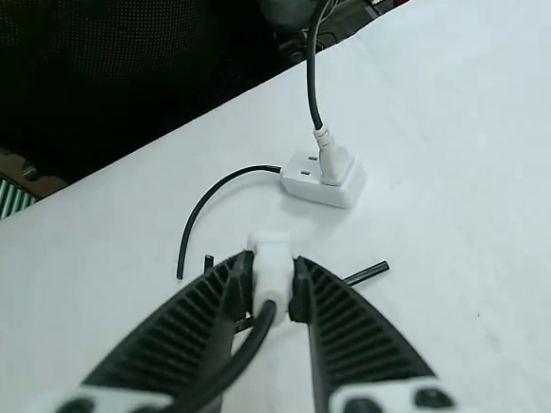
The point at column 282, row 136 appears at a camera distance of 32.8 centimeters.
The point at column 535, row 48 appears at a camera distance of 27.0 centimeters.
The point at column 281, row 30 appears at a camera distance of 52.4 centimeters.
The point at column 486, row 256 appears at a camera distance of 21.8 centimeters.
The point at column 179, row 190 appears at a camera distance of 34.6 centimeters.
The point at column 51, row 53 appears at a camera distance of 45.8 centimeters.
The camera sees the point at column 532, row 51 at a depth of 27.0 centimeters.
The straight-line distance between the point at column 282, row 136 and the point at column 486, row 256 is 16.9 centimeters.
